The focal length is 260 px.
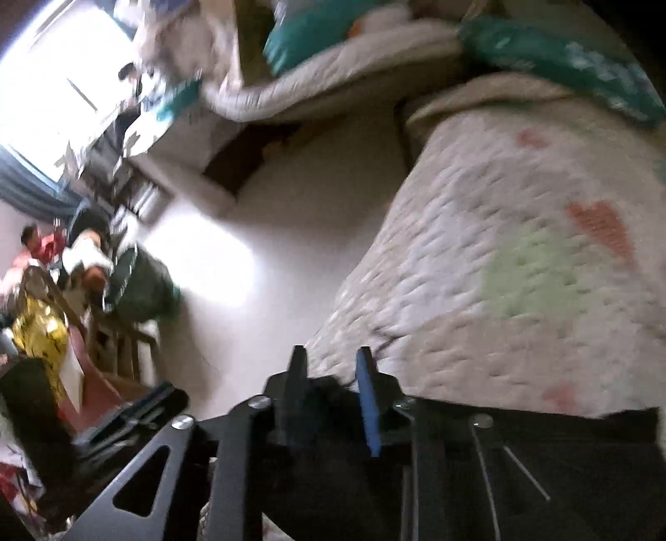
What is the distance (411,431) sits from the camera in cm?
6.3

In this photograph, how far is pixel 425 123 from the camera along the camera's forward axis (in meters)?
0.297

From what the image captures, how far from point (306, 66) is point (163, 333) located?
0.969 meters

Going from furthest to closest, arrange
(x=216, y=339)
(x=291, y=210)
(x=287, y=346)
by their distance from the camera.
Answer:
1. (x=291, y=210)
2. (x=216, y=339)
3. (x=287, y=346)

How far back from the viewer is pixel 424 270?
0.195 m

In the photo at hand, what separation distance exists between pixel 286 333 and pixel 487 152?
569 mm

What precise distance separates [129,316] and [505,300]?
998 mm

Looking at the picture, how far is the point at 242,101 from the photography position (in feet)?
1.476

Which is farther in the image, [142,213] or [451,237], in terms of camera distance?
[142,213]

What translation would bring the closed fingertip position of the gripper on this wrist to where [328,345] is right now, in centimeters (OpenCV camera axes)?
(-0.2, 1.6, 9.7)

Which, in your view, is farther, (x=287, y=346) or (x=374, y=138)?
(x=374, y=138)

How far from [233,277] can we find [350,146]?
24.64 inches

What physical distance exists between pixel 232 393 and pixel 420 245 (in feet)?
2.039

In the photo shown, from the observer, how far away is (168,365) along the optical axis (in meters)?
0.754

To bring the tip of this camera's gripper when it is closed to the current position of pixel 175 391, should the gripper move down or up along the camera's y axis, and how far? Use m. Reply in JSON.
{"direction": "down", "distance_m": 0.039}

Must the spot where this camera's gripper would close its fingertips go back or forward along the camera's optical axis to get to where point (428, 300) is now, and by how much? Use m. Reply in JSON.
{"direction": "forward", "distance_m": 0.054}

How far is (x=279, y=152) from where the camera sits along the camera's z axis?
0.934 m

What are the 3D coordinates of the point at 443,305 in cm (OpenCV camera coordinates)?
(8.4, 1.3, 17.5)

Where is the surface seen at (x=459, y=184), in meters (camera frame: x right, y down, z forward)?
(0.125, -0.098, 0.209)

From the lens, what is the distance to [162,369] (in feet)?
2.486

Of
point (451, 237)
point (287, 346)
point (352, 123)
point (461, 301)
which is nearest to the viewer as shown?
point (461, 301)

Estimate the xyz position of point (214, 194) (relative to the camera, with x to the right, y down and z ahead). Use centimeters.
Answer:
(-45.2, -36.7, 89.4)

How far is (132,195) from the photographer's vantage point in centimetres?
145.6

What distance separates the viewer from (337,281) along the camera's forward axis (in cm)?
63.6

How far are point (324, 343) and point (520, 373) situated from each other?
0.555ft

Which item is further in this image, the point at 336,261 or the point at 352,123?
the point at 352,123

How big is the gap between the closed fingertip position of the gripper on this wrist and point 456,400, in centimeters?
9.3
